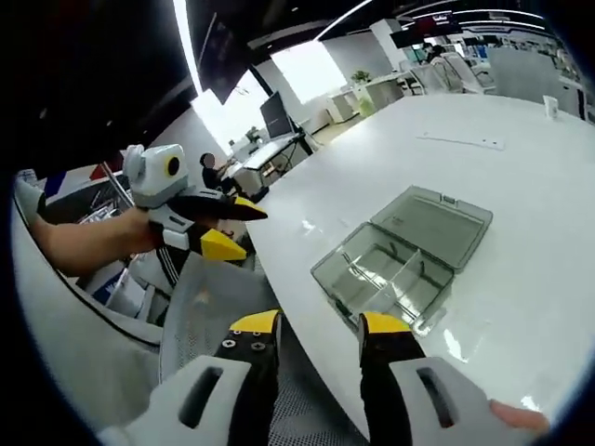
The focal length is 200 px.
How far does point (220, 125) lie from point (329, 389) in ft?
14.343

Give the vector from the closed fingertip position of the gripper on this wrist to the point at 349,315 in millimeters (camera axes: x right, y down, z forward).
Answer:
(30, 45, 73)

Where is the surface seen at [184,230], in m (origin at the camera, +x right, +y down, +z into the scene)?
(-0.132, 0.005, 0.172)

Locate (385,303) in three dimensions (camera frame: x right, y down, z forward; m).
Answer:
(0.087, 0.093, 0.211)

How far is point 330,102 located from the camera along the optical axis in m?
4.000

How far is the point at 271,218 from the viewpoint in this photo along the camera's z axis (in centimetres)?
58.6

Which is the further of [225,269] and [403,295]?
[225,269]

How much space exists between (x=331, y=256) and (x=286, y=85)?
4.822 metres

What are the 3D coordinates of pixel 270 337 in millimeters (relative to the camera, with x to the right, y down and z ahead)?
(-19, 50, 75)

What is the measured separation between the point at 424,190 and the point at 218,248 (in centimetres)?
31.9

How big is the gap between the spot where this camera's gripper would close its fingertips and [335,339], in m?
0.138

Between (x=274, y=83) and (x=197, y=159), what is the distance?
96.67 inches

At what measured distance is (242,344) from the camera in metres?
0.068

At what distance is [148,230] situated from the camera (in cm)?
18.7

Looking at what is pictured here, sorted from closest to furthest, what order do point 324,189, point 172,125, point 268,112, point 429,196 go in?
point 429,196, point 324,189, point 268,112, point 172,125

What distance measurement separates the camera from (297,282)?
1.117 ft

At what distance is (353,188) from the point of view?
0.475m

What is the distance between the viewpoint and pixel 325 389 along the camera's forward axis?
0.187m

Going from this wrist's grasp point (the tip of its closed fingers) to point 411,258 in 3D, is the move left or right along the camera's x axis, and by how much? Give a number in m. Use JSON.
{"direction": "right", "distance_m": 0.100}

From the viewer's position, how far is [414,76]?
1.450 metres

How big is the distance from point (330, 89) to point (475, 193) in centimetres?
507.2

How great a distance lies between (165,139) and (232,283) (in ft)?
14.619

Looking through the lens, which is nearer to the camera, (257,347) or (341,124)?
(257,347)

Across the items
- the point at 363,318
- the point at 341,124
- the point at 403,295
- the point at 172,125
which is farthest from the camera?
the point at 341,124

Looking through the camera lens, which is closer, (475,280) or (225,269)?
(475,280)

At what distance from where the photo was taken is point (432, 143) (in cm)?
43.5

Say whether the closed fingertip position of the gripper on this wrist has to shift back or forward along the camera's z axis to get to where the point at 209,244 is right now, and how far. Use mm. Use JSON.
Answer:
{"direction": "forward", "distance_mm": 47}
